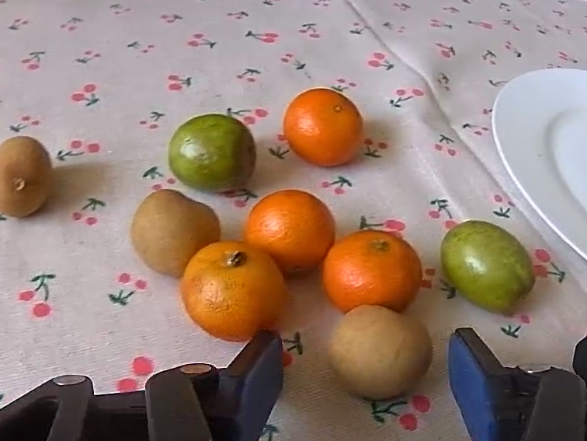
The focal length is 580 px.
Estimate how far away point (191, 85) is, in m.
0.27
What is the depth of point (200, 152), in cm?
20.0
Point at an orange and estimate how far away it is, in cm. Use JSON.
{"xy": [368, 267], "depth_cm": 17.7}
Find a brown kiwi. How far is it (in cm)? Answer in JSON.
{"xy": [19, 173], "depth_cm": 17.3}
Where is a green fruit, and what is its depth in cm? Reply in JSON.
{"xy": [488, 267], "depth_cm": 19.3}
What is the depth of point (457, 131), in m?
0.28
